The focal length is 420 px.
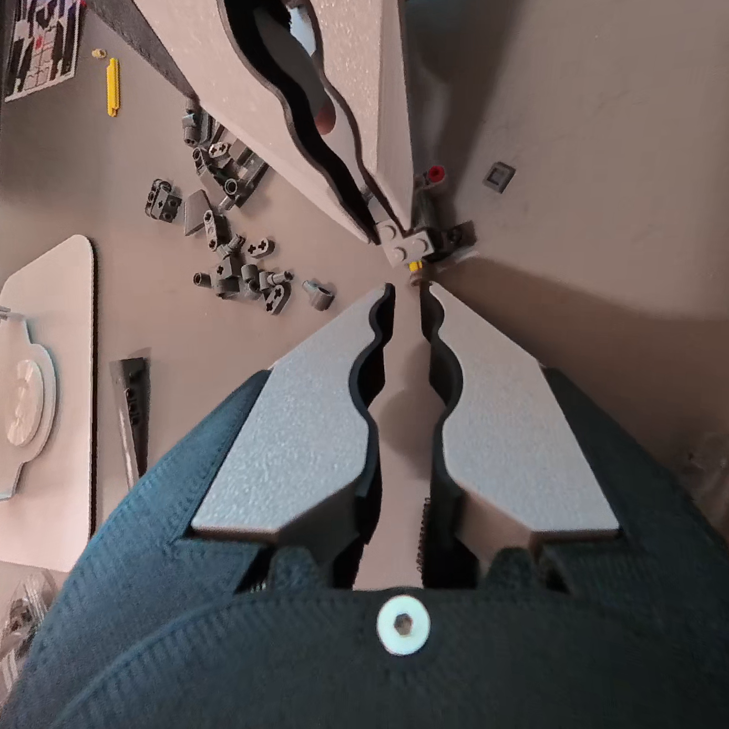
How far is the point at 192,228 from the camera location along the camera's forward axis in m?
0.23

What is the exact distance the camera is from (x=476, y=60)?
14.4cm

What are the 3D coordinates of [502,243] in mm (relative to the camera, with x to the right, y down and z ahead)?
(48, -42, 138)

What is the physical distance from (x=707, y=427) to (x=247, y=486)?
114mm

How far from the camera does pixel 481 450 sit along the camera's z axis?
0.07 meters

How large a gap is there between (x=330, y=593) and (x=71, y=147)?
1.370ft

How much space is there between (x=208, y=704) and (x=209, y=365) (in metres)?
0.20

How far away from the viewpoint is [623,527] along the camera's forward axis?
62 millimetres

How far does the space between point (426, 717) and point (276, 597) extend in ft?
0.07

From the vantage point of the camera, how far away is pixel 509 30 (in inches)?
5.38

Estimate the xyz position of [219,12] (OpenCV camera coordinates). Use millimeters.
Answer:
(-37, -91, 106)

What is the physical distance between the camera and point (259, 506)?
0.07 m

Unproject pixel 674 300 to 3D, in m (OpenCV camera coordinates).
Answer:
(0.087, -0.018, 0.108)

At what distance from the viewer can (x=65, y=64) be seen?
1.179 feet

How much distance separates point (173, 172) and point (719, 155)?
26.9cm

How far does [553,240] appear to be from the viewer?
0.420 ft

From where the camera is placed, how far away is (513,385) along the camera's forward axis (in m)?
0.09
